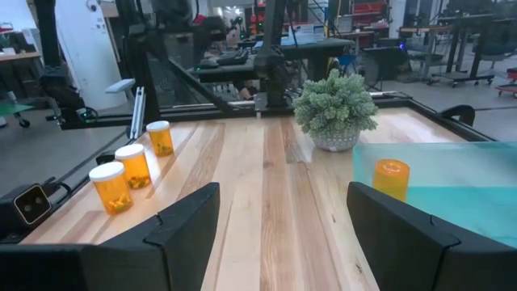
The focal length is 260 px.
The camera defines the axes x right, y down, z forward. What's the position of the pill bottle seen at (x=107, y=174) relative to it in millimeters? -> (-205, 37, 354)
